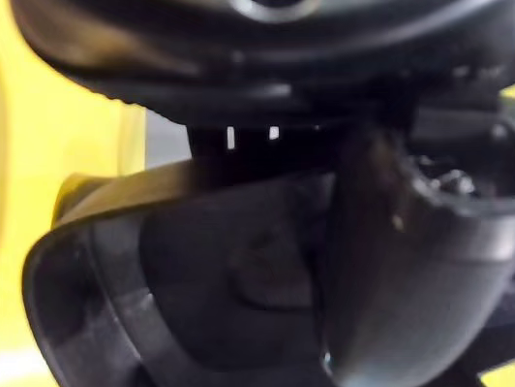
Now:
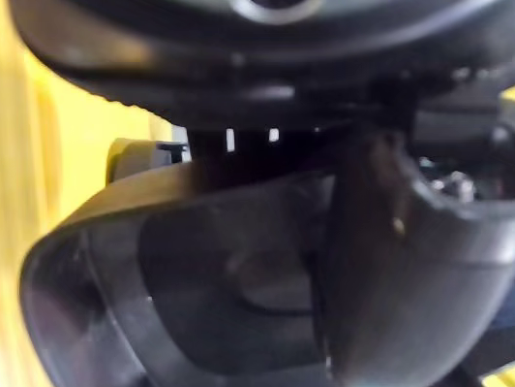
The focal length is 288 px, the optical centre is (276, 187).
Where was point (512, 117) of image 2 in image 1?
on the gripper
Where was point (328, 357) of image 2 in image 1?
on the gripper
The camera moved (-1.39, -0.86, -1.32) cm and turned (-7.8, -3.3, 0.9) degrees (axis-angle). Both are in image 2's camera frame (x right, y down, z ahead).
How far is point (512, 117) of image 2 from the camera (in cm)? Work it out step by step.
In image 1: it moves with the camera, so can't triangulate
Estimated depth ~ 7.9 cm
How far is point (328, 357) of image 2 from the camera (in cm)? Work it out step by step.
In image 1: it moves with the camera, so can't triangulate
Estimated depth ~ 7.5 cm
